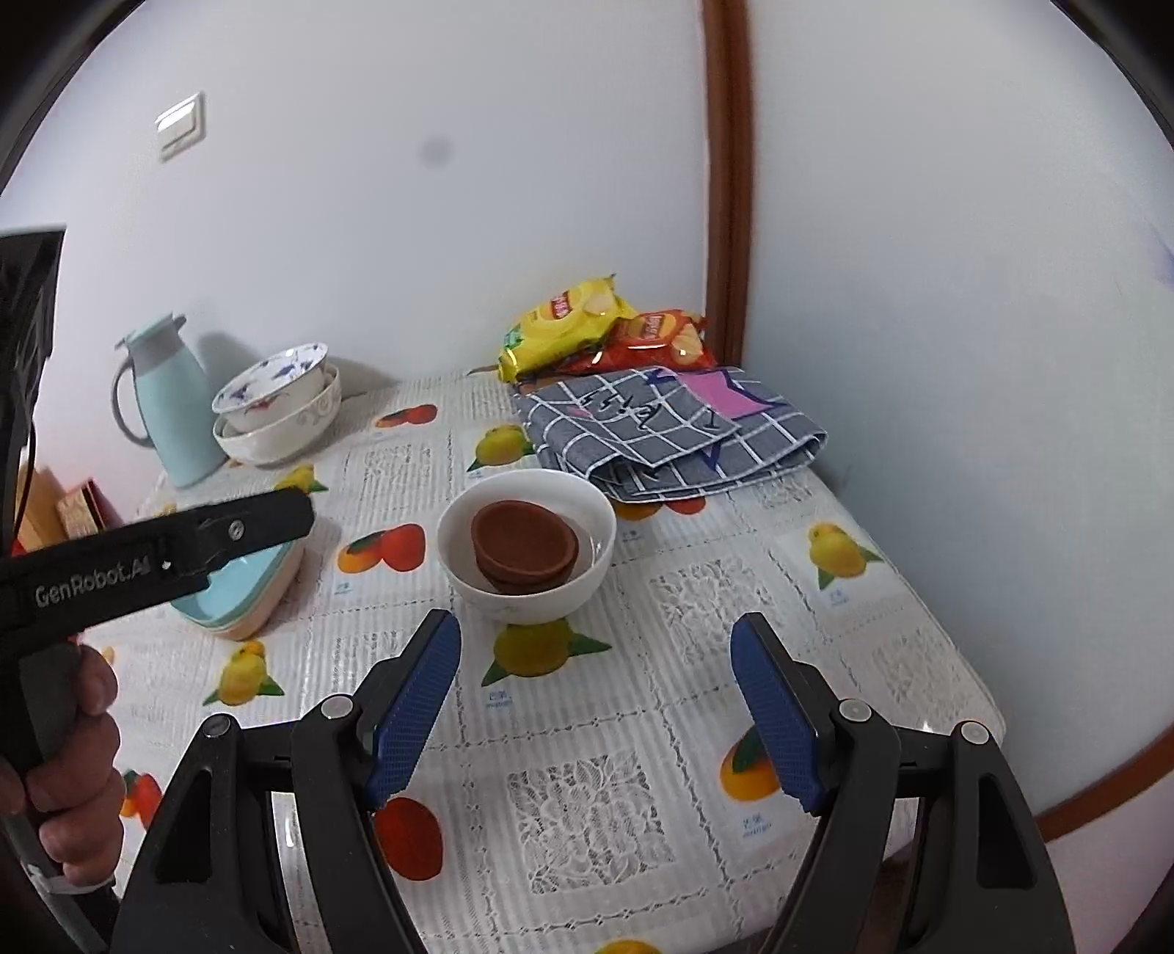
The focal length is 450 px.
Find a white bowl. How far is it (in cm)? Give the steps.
Position in the image: (569, 494)
Opposite edges: (437, 546), (613, 546)
Span in the image = 613 - 437 = 176 px
True span: about 11.9 cm
Distance = focal length * true span / span in the image = 450 * 11.9 / 176 = 30.4 cm
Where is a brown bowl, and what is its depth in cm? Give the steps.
Position in the image: (523, 548)
Opposite edges: (473, 547), (578, 547)
Span in the image = 578 - 473 = 105 px
True span: about 7.1 cm
Distance = focal length * true span / span in the image = 450 * 7.1 / 105 = 30.4 cm
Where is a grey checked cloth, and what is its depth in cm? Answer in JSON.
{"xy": [650, 435], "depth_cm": 42.2}
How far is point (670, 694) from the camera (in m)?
0.262
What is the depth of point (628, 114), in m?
0.474
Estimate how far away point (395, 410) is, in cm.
55.1
